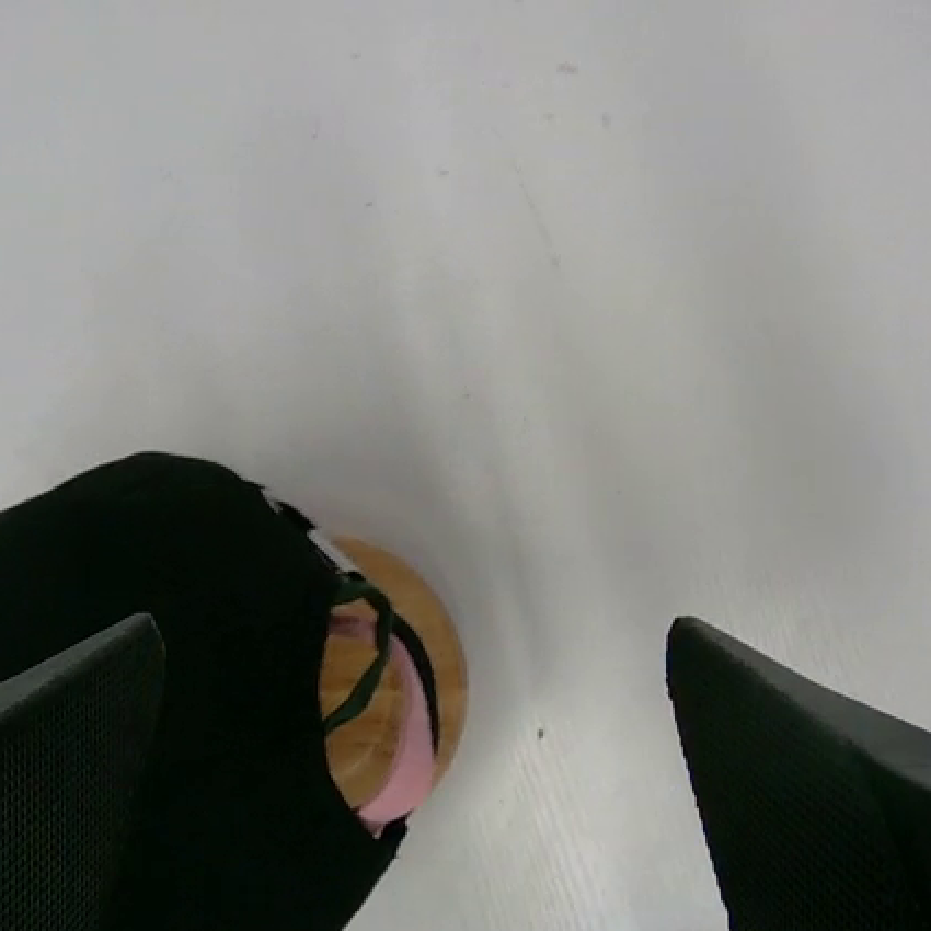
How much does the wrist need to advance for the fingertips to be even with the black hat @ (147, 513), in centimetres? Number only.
7.7
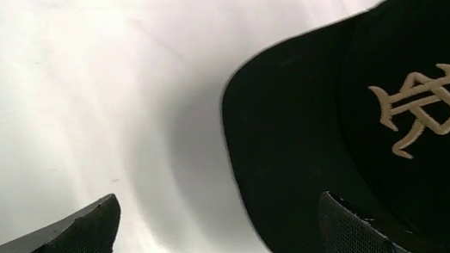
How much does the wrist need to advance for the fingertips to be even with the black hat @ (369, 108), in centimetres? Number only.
7.3
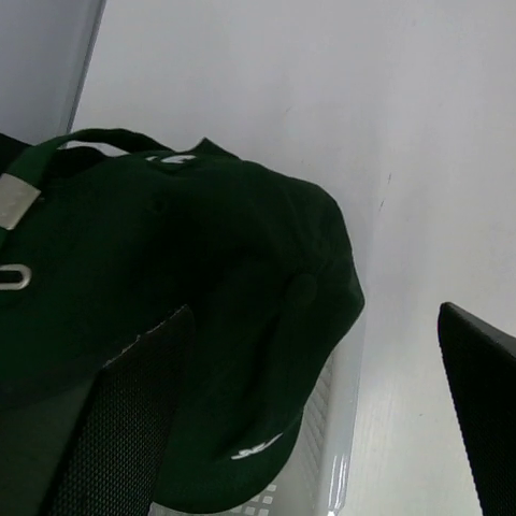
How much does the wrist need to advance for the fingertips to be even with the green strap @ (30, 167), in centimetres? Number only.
6.5
